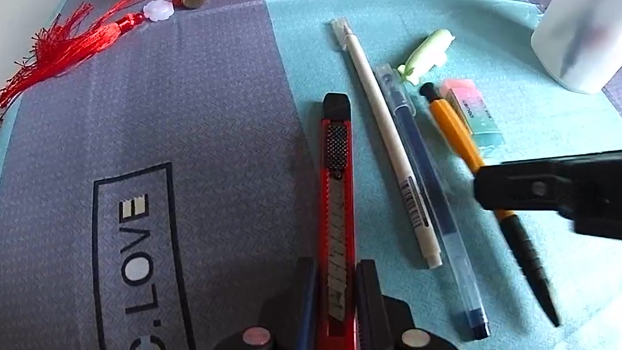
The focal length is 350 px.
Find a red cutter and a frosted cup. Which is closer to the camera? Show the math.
Red cutter: at (337, 330), depth ~ 11.2 cm
Frosted cup: at (594, 24), depth ~ 16.9 cm
Comparison: 11.2 < 16.9
Closer: red cutter
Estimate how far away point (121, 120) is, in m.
0.147
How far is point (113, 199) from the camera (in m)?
0.127
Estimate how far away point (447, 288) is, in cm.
13.0
